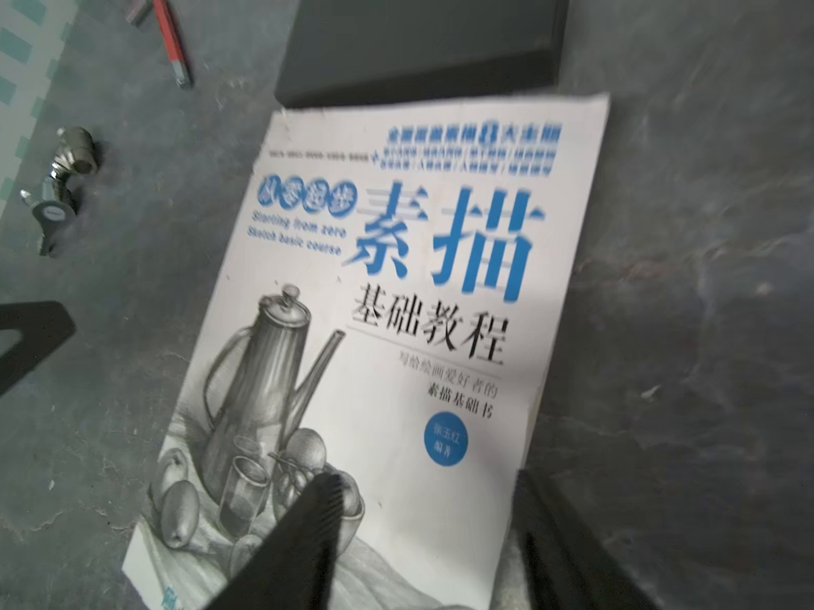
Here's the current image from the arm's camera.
**How do I get my jaws over to the book? Need all three directions.
A. 1 in to the left, 0 in up, 3 in forward
B. 1 in to the right, 0 in up, 3 in forward**
A

